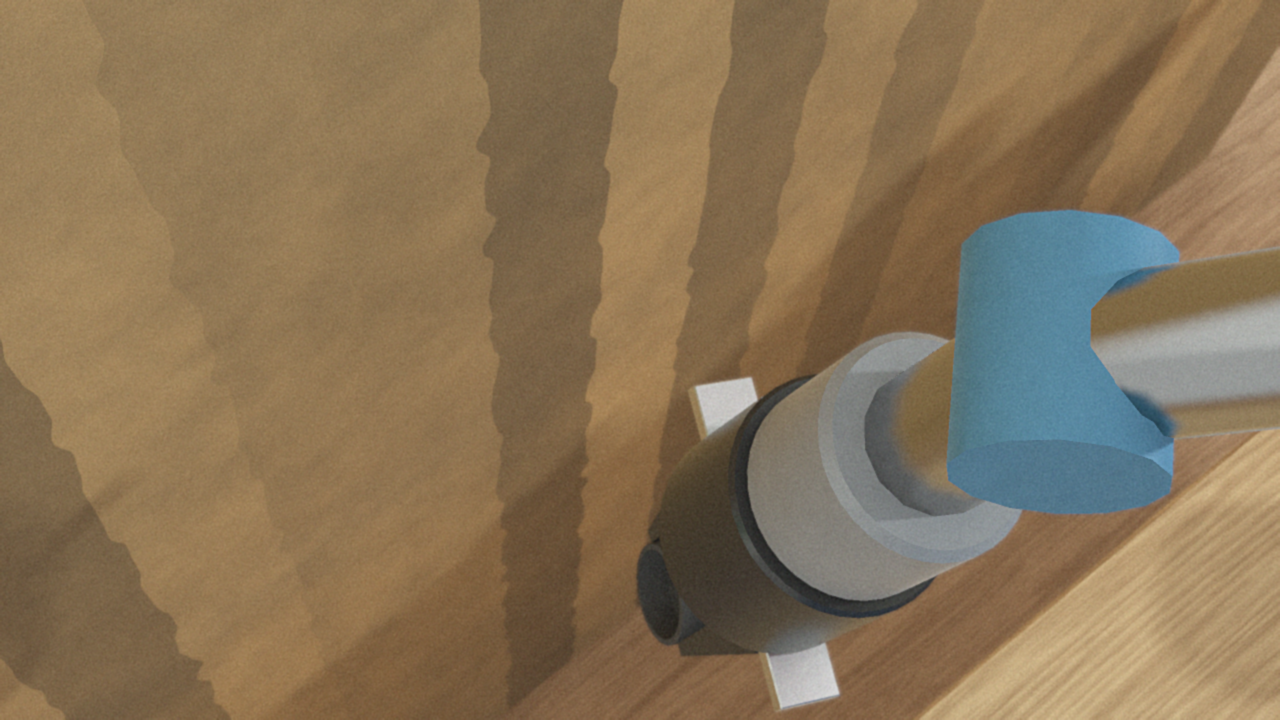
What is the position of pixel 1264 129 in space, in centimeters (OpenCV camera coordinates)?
(52.0, -19.2, 180.7)

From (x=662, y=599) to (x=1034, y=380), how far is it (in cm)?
29.8

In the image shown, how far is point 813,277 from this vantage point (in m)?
1.209

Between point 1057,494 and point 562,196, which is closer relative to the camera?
point 1057,494

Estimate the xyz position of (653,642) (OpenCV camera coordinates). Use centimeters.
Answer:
(1.0, 21.2, 162.6)

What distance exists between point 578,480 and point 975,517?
608mm

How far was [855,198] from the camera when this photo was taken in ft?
3.734

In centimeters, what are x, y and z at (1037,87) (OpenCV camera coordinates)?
(22.3, -15.3, 121.7)

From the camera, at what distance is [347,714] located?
1269 mm

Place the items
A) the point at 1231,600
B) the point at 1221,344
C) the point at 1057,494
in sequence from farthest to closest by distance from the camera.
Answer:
the point at 1231,600 > the point at 1057,494 > the point at 1221,344

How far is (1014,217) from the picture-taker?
54.6 cm

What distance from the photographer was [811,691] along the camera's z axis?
70.3 cm

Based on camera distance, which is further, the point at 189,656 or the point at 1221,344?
the point at 189,656

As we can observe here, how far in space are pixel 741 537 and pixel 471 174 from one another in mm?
187

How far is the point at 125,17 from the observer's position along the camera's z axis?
53.5cm

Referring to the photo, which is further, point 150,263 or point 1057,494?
point 150,263

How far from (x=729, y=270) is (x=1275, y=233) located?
0.840m

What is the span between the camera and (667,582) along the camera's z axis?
0.800 m

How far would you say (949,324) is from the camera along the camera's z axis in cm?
159.6

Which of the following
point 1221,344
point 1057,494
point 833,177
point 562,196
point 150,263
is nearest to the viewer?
point 1221,344

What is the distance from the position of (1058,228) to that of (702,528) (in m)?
0.176

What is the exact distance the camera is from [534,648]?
1490mm
